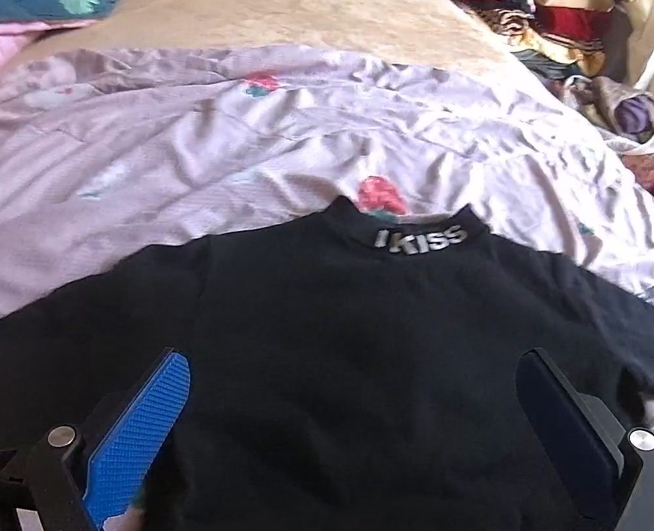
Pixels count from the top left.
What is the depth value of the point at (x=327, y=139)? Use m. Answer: 0.452 m
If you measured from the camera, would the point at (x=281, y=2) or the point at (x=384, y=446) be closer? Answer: the point at (x=384, y=446)
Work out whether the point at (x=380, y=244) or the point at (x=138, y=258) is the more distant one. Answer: the point at (x=380, y=244)
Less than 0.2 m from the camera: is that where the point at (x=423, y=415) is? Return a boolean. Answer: false
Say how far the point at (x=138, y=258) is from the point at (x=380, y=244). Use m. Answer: 0.202 m
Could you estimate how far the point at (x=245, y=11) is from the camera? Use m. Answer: 0.766 m
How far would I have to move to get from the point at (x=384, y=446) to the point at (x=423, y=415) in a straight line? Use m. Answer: 0.037 m
